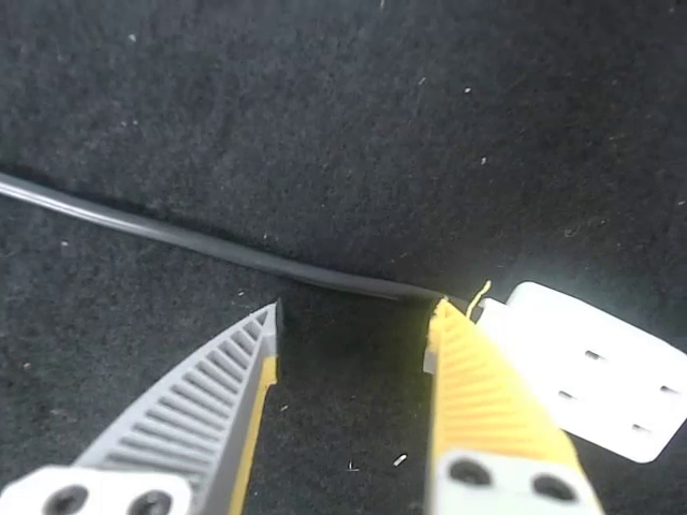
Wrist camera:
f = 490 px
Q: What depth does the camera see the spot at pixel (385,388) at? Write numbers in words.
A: fourteen centimetres
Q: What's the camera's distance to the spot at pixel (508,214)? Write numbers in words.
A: thirteen centimetres
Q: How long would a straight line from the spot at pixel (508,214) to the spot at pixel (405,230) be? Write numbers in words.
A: three centimetres
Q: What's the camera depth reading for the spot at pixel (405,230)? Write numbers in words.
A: twelve centimetres
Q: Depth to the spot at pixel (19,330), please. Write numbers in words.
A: twelve centimetres
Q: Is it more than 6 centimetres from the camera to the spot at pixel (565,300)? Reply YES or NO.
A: YES
